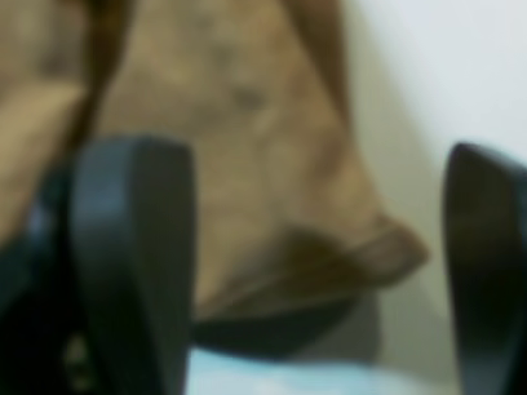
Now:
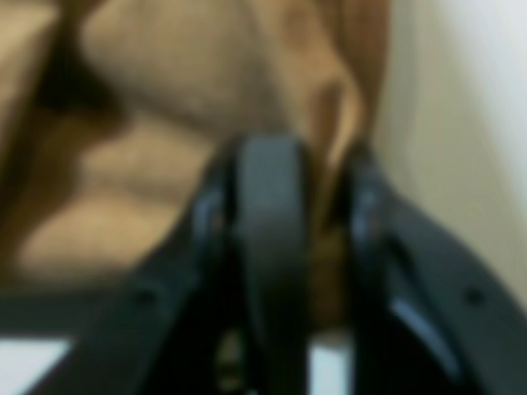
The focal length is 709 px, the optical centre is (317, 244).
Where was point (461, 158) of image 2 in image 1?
out of view
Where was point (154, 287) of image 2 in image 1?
on the gripper
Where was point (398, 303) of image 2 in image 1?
on the gripper
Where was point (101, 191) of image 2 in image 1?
out of view
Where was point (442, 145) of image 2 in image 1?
out of view
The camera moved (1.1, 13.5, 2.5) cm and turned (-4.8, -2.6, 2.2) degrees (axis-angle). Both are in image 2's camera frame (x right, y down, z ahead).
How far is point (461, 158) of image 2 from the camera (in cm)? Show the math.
Match in image 1: out of view, so can't triangulate
Depth ≈ 13.2 cm
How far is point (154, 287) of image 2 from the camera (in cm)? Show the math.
Match in image 1: it moves with the camera, so can't triangulate
Depth ≈ 8.7 cm
